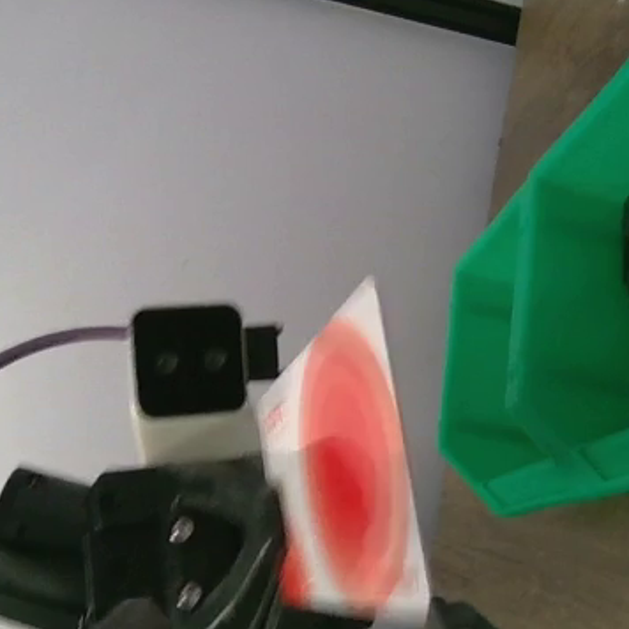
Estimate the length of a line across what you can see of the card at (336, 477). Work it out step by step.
True size ≈ 5.5 cm
Endpoints: (313, 339), (359, 616)
Apparent size = √((359 − 313)² + (616 − 339)²) = 281 px
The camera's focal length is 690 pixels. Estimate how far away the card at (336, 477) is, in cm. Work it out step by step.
Distance = focal length × true size / apparent size = 690 × 5.5 / 281 = 13.5 cm
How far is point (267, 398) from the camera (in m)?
0.181
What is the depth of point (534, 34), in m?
0.668
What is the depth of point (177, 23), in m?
0.752
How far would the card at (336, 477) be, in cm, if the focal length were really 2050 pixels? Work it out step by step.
Distance = focal length × true size / apparent size = 2050 × 5.5 / 281 = 40.1 cm
